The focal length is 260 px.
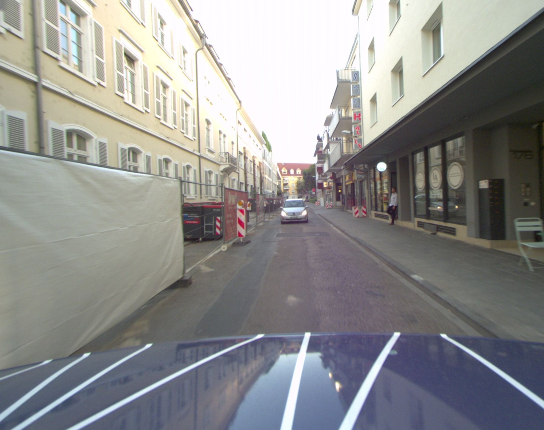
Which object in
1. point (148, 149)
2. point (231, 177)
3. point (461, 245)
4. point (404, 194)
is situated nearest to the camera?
point (461, 245)

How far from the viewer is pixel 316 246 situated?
9.26m

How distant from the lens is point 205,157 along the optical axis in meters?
20.3

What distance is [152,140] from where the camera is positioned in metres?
13.5

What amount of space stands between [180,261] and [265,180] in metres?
53.5

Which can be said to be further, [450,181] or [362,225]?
[362,225]

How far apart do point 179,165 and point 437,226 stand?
14035mm

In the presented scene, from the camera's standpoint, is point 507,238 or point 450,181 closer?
point 507,238

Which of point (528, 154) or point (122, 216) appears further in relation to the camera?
point (528, 154)

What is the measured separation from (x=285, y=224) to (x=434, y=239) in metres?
10.1

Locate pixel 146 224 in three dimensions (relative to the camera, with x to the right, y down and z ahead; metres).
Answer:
(-1.67, 0.12, 3.90)

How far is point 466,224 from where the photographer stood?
681 centimetres

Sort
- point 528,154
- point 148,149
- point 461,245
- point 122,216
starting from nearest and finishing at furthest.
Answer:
1. point 122,216
2. point 528,154
3. point 461,245
4. point 148,149

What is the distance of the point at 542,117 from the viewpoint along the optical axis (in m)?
4.57

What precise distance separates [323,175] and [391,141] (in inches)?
1342

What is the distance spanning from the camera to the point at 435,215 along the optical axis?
9.95 metres

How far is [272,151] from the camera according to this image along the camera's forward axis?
7714 cm

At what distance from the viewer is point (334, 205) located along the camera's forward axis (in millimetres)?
34927

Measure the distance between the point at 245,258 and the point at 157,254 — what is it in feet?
13.2

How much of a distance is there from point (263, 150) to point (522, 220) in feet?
168

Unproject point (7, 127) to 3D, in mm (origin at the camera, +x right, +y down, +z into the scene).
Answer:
(-6243, -2111, 7194)

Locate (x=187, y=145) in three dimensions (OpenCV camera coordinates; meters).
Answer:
(-5.23, -4.43, 17.50)

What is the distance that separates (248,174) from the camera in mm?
38668
